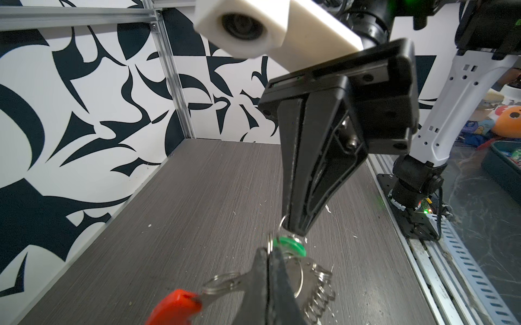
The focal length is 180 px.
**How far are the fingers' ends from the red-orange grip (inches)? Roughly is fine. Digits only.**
2

